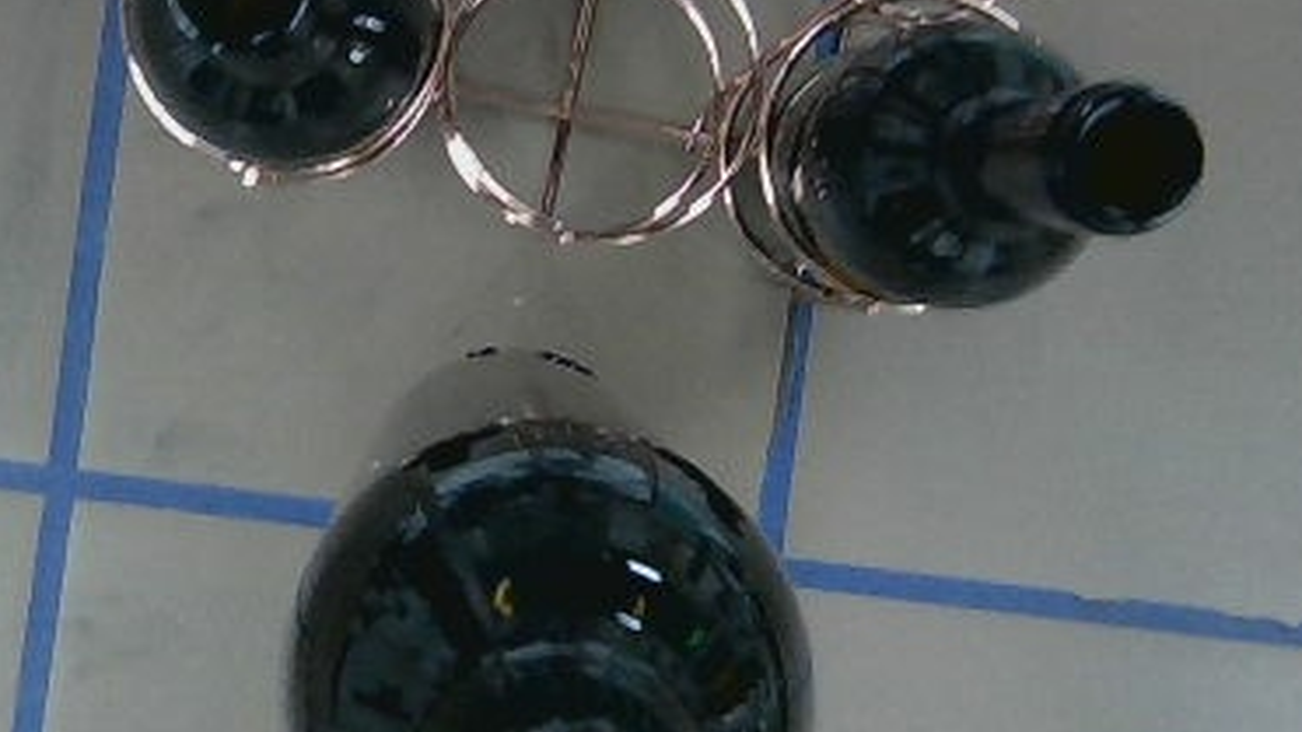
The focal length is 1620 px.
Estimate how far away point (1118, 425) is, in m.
0.551
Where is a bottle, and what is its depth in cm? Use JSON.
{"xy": [943, 162], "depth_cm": 36.5}
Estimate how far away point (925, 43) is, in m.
0.390
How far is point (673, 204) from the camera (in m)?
0.538
